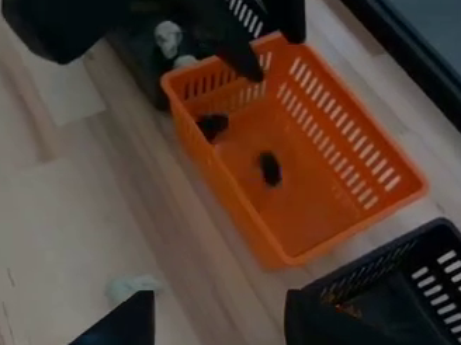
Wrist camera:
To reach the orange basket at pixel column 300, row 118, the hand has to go right.
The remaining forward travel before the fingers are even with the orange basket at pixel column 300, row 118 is 27cm.
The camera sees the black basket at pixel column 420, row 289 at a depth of 30cm.
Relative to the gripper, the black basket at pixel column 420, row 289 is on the right.
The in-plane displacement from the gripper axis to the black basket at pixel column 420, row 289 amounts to 16cm to the right and 9cm down.
